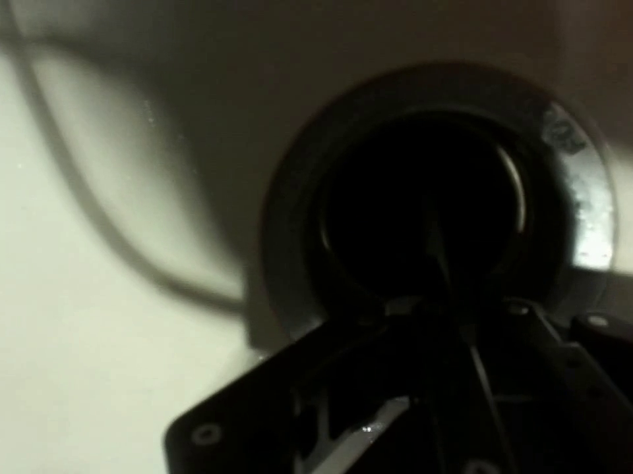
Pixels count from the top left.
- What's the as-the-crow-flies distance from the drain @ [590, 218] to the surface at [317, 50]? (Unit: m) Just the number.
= 0.10
